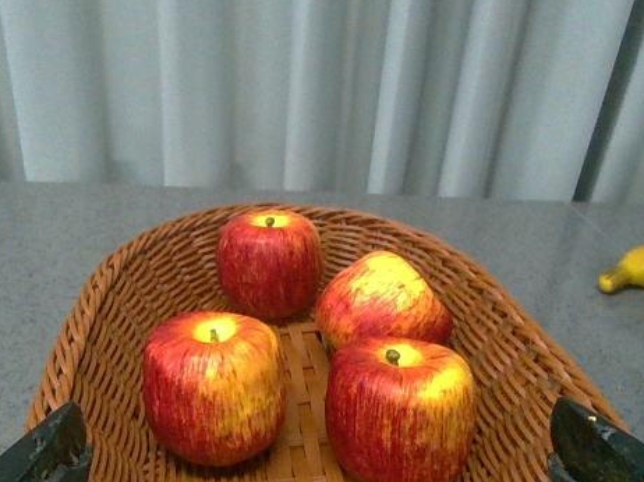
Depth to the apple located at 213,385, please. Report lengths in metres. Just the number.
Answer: 0.233
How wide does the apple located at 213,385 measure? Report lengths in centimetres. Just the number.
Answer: 6.3
